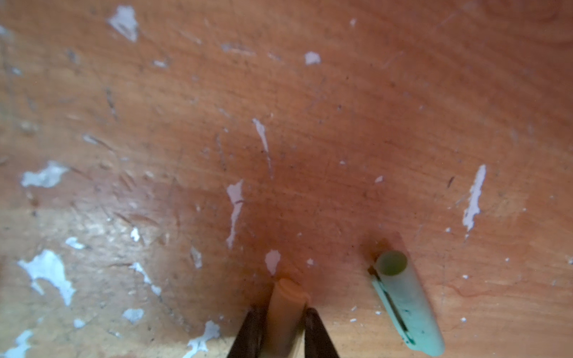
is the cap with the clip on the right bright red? No, it's pale green.
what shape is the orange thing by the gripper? It's a narrow rod or tube, roughly cylindrical.
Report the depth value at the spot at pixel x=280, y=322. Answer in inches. About 3.5in
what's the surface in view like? It's a reddish-brown wood-grain surface with pale chips and scratches all over it.
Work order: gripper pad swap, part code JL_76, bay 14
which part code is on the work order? JL_76
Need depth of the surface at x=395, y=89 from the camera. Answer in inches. About 3.3in
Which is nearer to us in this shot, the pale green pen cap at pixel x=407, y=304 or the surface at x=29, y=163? The surface at x=29, y=163
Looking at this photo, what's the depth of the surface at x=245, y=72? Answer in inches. About 2.8in
